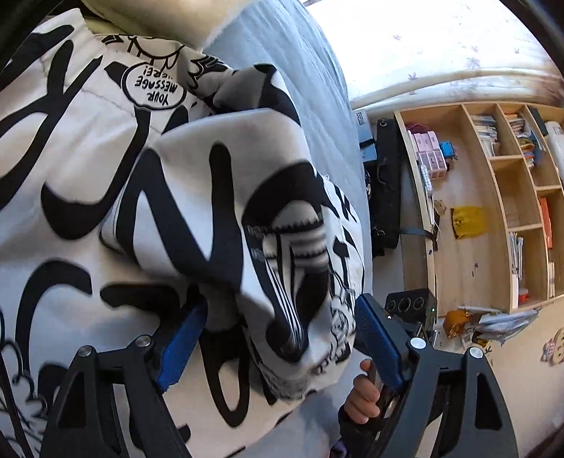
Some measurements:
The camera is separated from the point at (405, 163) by 1.099 m.
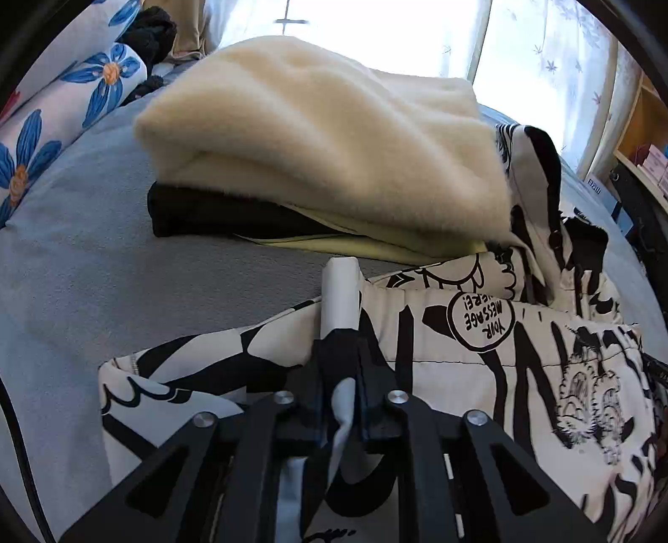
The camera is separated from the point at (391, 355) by 0.115 m.
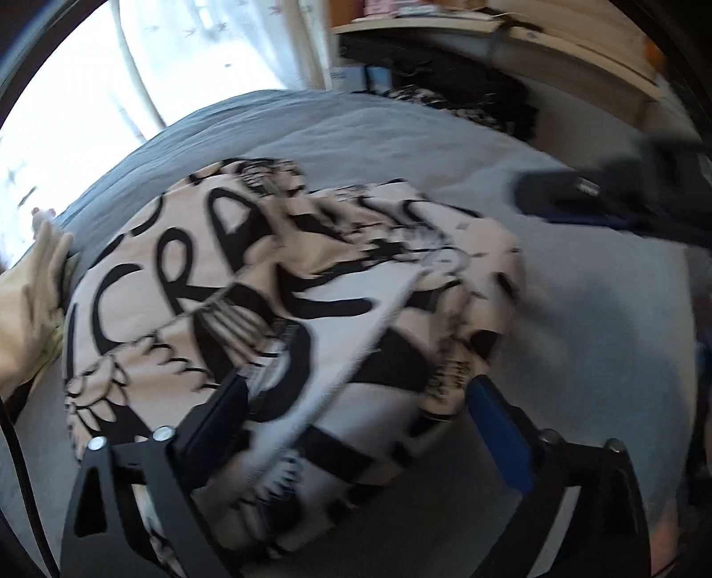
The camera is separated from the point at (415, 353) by 0.107 m.
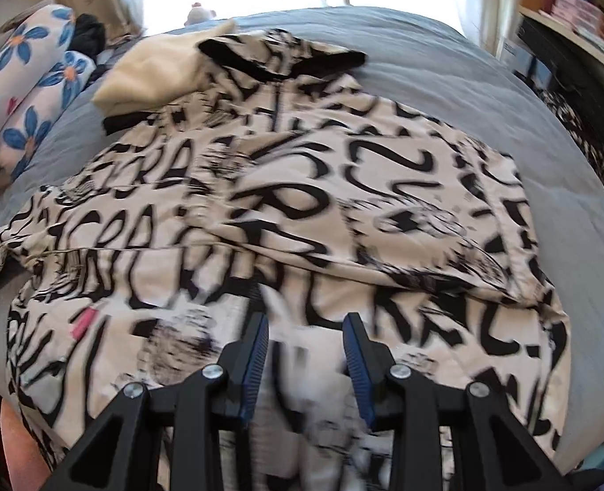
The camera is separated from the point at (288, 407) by 0.136 m.
